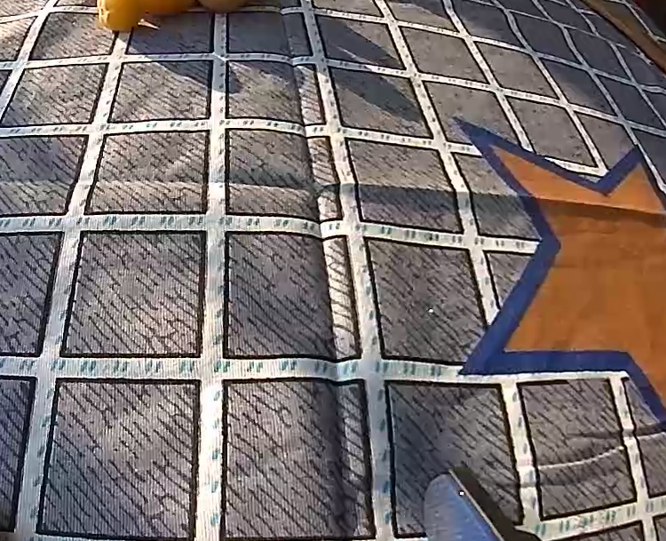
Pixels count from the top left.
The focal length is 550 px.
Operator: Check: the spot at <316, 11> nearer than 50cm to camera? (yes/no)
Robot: Yes.
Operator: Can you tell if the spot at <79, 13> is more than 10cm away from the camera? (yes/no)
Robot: Yes.
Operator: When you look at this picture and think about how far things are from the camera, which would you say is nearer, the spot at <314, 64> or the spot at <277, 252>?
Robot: The spot at <277, 252>.
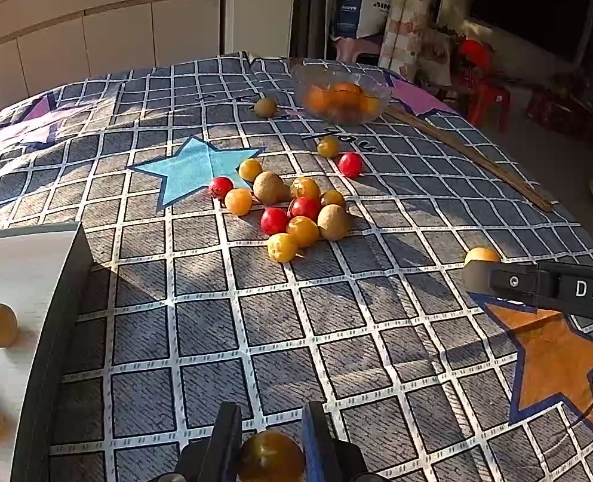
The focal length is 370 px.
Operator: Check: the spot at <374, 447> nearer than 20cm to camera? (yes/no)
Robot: Yes.
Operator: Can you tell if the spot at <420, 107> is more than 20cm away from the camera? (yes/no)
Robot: Yes.
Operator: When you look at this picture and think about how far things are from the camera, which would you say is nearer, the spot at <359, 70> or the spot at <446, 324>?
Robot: The spot at <446, 324>.
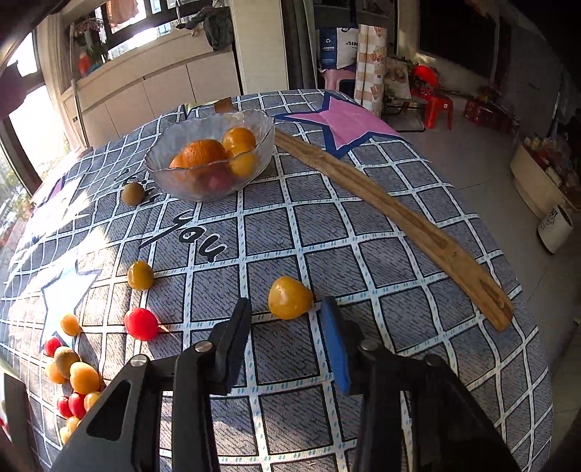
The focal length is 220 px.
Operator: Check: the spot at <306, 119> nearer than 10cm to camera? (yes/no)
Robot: No.
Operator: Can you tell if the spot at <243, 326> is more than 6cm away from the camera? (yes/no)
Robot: Yes.
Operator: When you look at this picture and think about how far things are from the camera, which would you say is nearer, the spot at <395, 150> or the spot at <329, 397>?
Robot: The spot at <329, 397>.
